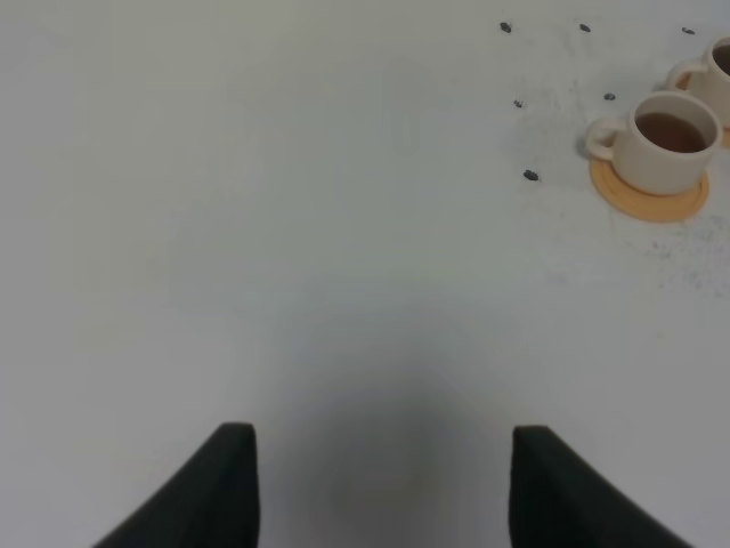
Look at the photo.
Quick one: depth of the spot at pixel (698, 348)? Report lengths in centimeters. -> In camera coordinates, the spot at pixel (698, 348) has a depth of 37.9 centimeters.
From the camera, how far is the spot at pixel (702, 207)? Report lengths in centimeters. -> Along the camera's viewing axis, the spot at pixel (702, 207) is 43.2 centimeters out.
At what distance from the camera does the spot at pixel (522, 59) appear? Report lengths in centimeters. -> The spot at pixel (522, 59) lies at roughly 49.5 centimeters from the camera.
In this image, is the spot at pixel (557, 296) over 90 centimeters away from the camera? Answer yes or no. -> No
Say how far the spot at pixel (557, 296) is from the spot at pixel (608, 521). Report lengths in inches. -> The distance separating the spot at pixel (557, 296) and the spot at pixel (608, 521) is roughly 12.3 inches.
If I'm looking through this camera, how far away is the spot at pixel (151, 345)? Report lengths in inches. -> The distance from the camera to the spot at pixel (151, 345) is 14.1 inches.
